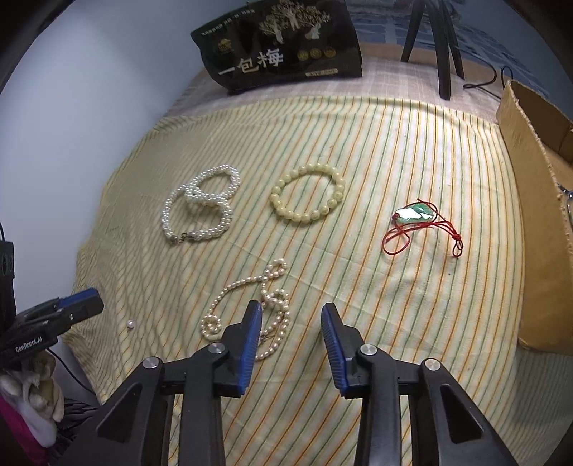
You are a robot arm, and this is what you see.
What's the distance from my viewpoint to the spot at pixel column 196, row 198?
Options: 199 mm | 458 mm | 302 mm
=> 199 mm
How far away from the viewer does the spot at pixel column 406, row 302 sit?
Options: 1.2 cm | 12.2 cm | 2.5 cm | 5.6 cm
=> 12.2 cm
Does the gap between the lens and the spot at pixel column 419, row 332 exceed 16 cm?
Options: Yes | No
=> No
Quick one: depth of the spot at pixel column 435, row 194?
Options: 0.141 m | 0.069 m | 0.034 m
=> 0.141 m
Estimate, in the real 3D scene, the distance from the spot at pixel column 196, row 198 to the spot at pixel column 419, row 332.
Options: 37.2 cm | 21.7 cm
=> 21.7 cm
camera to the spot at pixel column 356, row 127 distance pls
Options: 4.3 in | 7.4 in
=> 7.4 in
